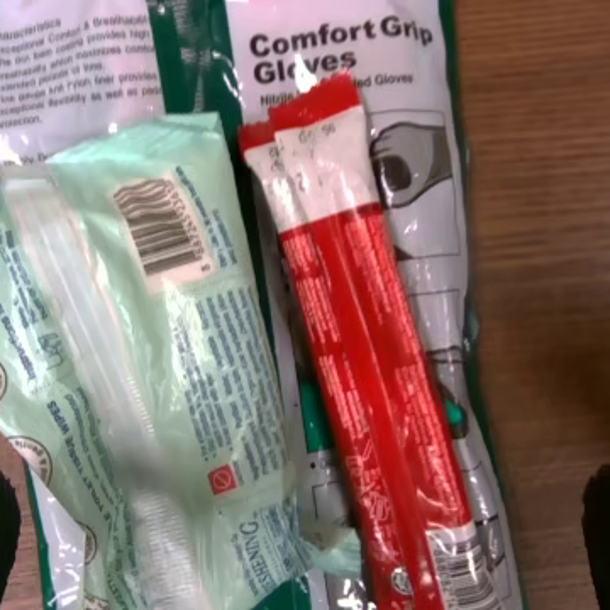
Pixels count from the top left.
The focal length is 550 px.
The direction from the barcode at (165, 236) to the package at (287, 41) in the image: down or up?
up
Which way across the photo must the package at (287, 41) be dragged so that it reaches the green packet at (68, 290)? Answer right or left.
left
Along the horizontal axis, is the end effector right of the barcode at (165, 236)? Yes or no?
yes
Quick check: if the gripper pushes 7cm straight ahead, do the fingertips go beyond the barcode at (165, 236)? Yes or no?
yes
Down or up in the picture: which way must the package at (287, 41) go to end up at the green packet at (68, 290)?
down
